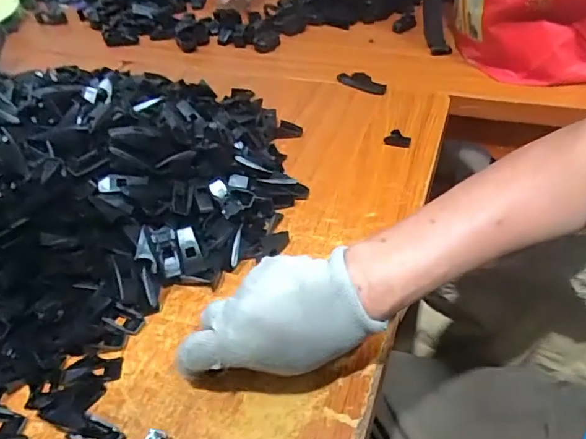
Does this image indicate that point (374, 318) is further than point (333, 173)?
No

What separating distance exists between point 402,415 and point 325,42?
22.82 inches

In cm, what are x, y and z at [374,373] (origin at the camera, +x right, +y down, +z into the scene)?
(6.2, 11.6, 35.3)

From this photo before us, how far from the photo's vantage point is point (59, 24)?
36.59 inches

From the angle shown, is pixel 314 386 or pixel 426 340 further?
pixel 426 340

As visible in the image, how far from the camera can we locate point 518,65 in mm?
617

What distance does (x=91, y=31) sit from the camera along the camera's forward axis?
2.866 ft

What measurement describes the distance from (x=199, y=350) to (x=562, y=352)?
384 mm

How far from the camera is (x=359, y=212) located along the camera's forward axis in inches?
18.92

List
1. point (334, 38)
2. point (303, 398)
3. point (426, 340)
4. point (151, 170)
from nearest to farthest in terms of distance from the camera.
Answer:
point (303, 398) < point (151, 170) < point (426, 340) < point (334, 38)

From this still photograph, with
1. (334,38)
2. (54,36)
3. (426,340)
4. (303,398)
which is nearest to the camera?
(303,398)

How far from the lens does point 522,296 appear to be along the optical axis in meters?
0.459

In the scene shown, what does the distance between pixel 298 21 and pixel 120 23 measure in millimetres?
299

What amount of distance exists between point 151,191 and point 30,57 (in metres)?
0.540

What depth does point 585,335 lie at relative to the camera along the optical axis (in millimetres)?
451

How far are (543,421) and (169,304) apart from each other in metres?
0.347

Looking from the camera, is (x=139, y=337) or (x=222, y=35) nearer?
(x=139, y=337)

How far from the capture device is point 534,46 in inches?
23.15

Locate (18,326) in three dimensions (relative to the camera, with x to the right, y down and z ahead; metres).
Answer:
(-0.213, 0.084, 0.414)

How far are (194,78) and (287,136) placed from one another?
227 millimetres

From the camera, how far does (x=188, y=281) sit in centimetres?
43.5

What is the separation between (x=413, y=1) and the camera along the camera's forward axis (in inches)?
34.37

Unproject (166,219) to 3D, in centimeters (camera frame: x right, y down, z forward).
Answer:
(-10.9, 0.0, 44.2)
